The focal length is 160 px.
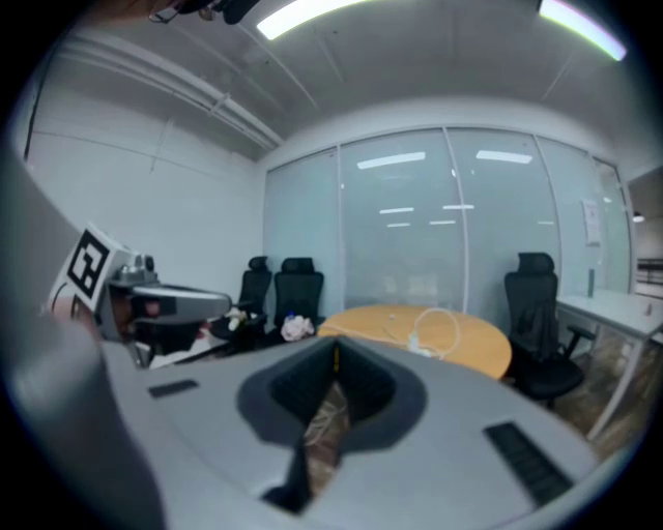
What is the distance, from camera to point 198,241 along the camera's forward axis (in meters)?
1.337

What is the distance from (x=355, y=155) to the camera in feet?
4.602

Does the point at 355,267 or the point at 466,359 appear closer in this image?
the point at 466,359

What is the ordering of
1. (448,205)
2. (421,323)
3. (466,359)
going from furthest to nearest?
(448,205) → (421,323) → (466,359)

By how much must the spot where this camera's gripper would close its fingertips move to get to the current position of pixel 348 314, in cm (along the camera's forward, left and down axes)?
(94.2, -9.9, 31.5)

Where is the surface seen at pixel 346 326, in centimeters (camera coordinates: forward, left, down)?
(82.8, -6.2, 36.4)

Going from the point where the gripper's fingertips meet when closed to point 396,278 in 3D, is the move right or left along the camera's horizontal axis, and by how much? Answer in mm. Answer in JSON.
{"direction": "right", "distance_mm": 527}

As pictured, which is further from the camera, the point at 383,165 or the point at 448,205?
the point at 383,165

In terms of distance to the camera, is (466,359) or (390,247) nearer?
(466,359)

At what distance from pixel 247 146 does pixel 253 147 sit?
120mm

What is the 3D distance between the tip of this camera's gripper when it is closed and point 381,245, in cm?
129.9

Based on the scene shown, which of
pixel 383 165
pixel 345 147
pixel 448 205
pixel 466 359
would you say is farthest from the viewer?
pixel 345 147

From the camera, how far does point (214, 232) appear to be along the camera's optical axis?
150.2 cm

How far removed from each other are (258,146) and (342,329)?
9.188ft

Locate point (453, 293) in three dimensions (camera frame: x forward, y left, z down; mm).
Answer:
(1076, -955, 261)

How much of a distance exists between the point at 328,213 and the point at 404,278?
0.945 meters

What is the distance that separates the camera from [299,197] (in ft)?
5.482

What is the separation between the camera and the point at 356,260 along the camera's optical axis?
1.419 m

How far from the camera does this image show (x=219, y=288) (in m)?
1.531

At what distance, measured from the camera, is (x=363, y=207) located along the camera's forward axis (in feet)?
4.547

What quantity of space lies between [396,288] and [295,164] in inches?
70.83

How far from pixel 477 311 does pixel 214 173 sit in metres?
3.025

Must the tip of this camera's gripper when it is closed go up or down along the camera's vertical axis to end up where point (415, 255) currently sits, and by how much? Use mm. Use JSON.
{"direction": "up", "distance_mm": 104}

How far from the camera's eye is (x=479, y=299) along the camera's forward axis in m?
0.973

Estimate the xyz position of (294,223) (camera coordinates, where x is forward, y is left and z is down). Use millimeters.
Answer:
(1700, 459, -433)

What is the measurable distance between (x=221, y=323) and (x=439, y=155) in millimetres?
2636

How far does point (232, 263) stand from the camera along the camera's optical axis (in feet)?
5.541
